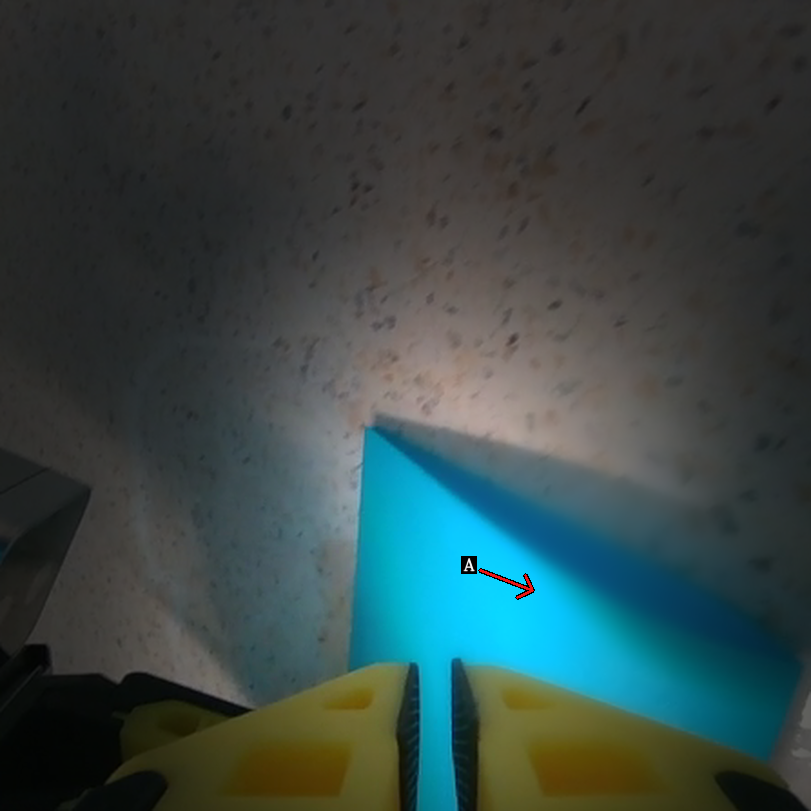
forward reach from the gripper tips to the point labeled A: 1.3 in
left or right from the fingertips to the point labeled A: Right
